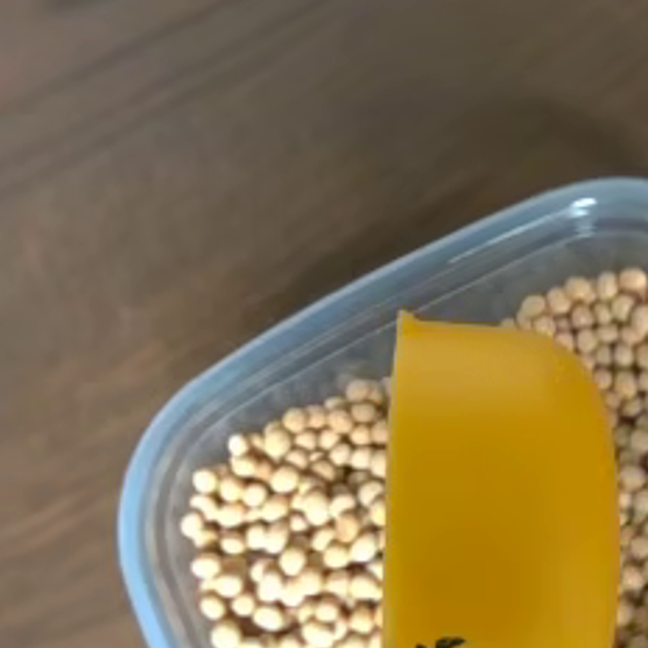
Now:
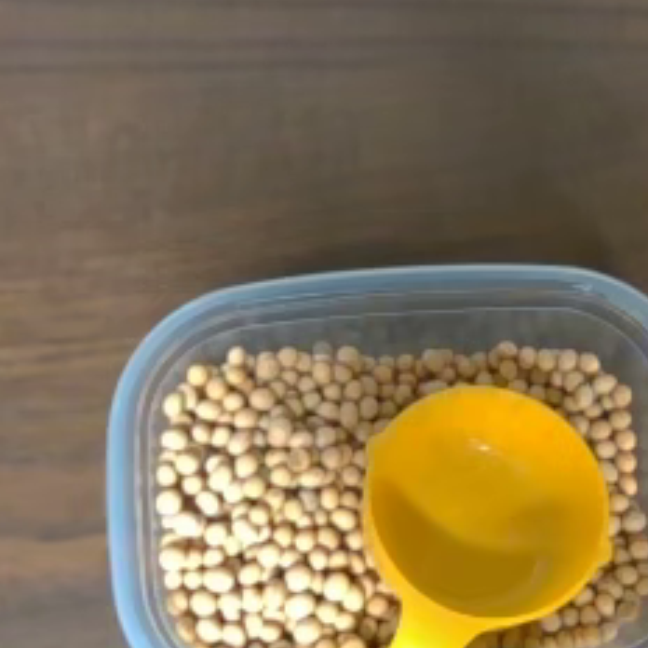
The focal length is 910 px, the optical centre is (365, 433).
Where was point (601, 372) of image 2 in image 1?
out of view
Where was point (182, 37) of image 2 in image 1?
[81, 118]
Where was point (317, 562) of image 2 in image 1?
hidden
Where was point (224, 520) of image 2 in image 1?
[293, 630]
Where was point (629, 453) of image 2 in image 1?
out of view
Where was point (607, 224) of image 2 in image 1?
[601, 104]
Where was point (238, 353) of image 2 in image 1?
[239, 439]
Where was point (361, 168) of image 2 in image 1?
[311, 168]
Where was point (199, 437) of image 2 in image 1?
[232, 548]
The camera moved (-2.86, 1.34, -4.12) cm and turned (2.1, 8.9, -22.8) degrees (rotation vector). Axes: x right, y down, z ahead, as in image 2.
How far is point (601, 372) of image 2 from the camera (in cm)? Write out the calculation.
Match in image 1: out of view, so can't triangulate
Depth by eye ≈ 27.0 cm
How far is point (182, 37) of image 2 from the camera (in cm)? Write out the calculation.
Match in image 1: (81, 118)
Lens distortion: small
Without the rotation = (81, 118) rotated by (-2.1, -8.9, 22.8) degrees = (74, 23)
Parallax in x = 74 - 182 = -108 px
Pixels from centre = 74 - 365 = -291 px
Depth = (focal length · move right - pixels from centre · move ahead) / parallax = (910 · (-2.86) - (-291) · (-4.12)) / (-108) = (-2602.6 - 1198.92) / (-108) = -3801.52 / (-108) = 35.2 cm
